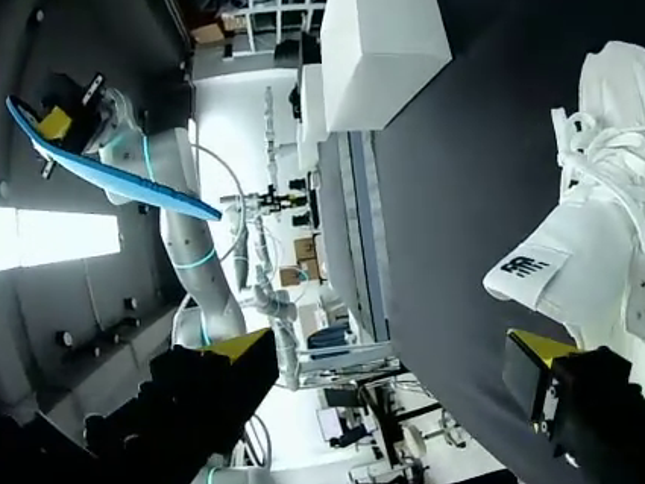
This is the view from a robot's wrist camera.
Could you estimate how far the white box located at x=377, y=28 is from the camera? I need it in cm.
37.0 cm.

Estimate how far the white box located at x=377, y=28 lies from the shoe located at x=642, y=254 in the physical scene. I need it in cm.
~42.2 cm

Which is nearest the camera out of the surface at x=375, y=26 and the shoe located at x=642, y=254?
The shoe located at x=642, y=254 is in front.

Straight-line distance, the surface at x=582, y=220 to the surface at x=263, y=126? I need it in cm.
That's roughly 472.4 cm.

